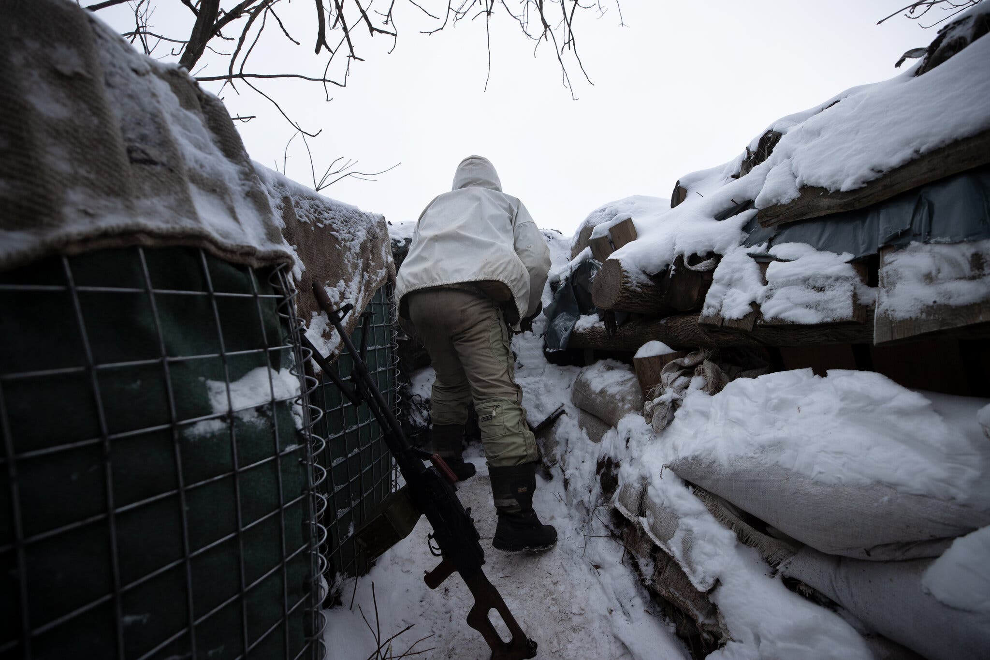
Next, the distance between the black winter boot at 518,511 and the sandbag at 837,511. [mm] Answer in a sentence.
Measured point to point, the black winter boot at 518,511 and the sandbag at 837,511 are 953 mm apart.

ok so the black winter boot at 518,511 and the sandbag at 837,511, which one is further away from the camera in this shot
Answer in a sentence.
Looking at the black winter boot at 518,511 and the sandbag at 837,511, the one further back is the black winter boot.

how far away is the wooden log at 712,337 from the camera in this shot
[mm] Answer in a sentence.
The z-distance from the camera to the wooden log at 712,337 is 1612 mm.

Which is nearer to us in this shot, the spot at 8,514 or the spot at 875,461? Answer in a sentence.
Between the spot at 875,461 and the spot at 8,514, the nearer to the camera turns out to be the spot at 8,514.

